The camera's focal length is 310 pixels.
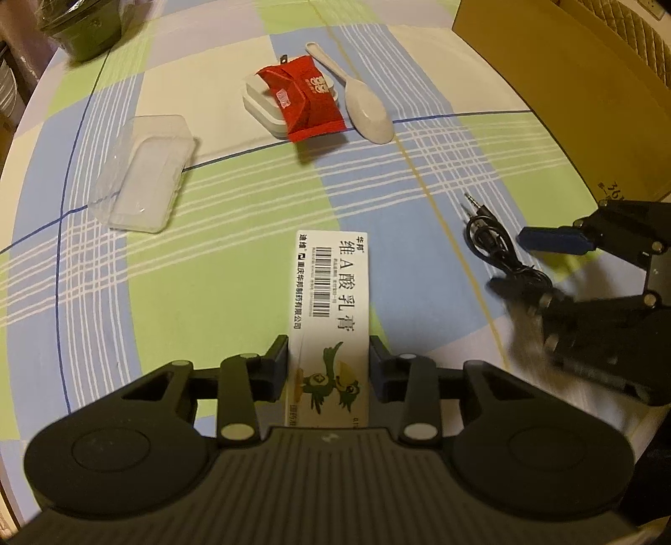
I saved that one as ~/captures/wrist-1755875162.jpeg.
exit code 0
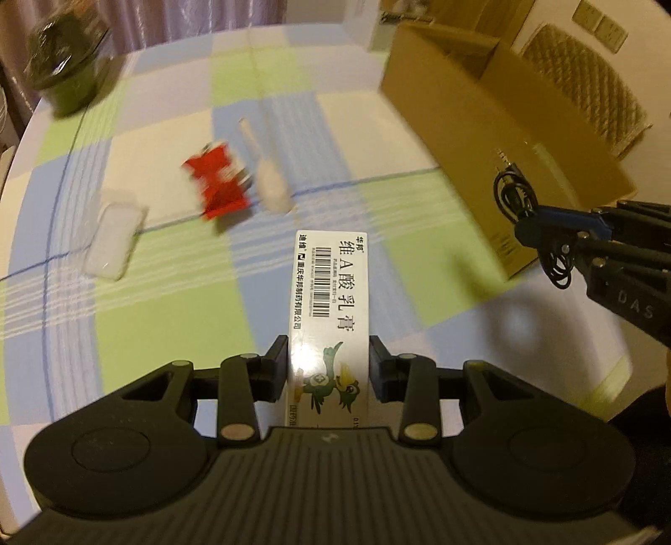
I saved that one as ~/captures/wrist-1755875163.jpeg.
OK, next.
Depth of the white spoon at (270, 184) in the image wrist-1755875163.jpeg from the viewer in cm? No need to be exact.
30
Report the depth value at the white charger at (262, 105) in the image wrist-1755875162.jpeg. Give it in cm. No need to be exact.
21
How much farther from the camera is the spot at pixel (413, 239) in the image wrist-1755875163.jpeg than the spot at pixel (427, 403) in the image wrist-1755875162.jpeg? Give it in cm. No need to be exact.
24
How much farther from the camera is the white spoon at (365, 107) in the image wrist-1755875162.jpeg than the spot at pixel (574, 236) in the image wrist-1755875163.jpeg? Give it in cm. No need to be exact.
8
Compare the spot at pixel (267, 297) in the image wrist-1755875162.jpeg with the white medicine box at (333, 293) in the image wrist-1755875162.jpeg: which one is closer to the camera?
white medicine box at (333, 293) in the image wrist-1755875162.jpeg
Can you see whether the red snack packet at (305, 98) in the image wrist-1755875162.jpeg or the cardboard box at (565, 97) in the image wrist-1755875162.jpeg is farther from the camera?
cardboard box
